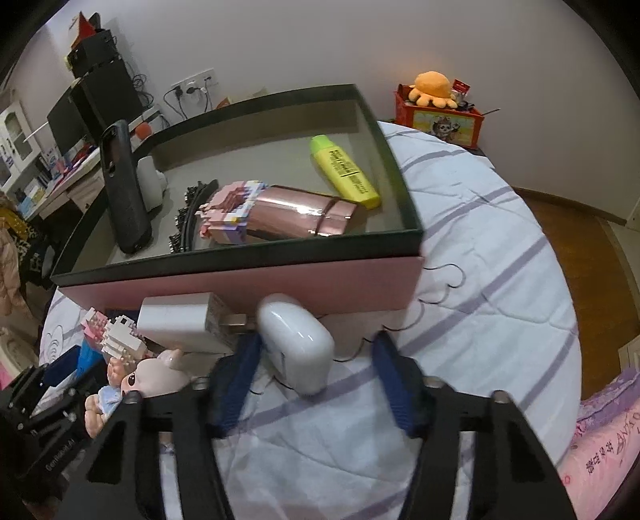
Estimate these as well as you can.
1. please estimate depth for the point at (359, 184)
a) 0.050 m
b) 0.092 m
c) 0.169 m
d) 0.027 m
c) 0.169 m
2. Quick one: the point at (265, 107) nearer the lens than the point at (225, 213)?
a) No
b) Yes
a) No
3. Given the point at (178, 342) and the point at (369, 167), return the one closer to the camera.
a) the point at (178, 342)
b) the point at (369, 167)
a) the point at (178, 342)
